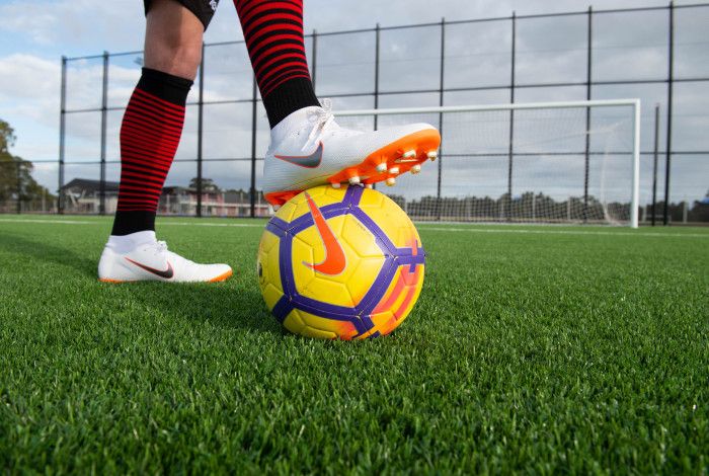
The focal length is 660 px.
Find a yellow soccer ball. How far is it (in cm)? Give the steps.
Position in the image: (341, 264)
Opposite edges: (258, 262), (422, 264)
Size in the image = sqrt((422 - 258)^2 + (264 - 262)^2) = 164 px
True size ≈ 21.7 cm
Distance = focal length * true size / size in the image = 660 * 21.7 / 164 = 87.3 cm
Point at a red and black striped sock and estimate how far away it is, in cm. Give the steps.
Position in the image: (148, 147)
Opposite edges: (130, 232), (164, 74)
Size in the image = sqrt((164 - 130)^2 + (232 - 74)^2) = 162 px
True size ≈ 31.9 cm
Distance = focal length * true size / size in the image = 660 * 31.9 / 162 = 130.0 cm
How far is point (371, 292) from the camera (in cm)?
86.5
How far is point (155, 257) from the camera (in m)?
1.305
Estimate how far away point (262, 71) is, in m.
1.033
